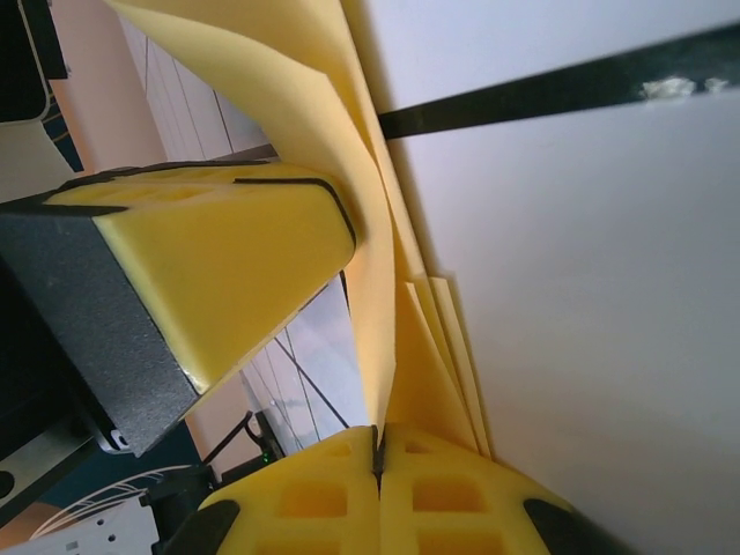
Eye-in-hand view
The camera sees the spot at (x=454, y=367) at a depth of 8 cm.
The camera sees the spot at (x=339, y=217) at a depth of 8 cm.
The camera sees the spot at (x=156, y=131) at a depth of 64 cm.
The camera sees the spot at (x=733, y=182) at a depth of 3 cm.
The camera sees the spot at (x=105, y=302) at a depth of 7 cm.
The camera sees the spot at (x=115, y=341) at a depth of 7 cm.
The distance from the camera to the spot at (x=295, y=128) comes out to 9 cm.
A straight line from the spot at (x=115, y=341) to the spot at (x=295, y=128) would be 5 cm long.
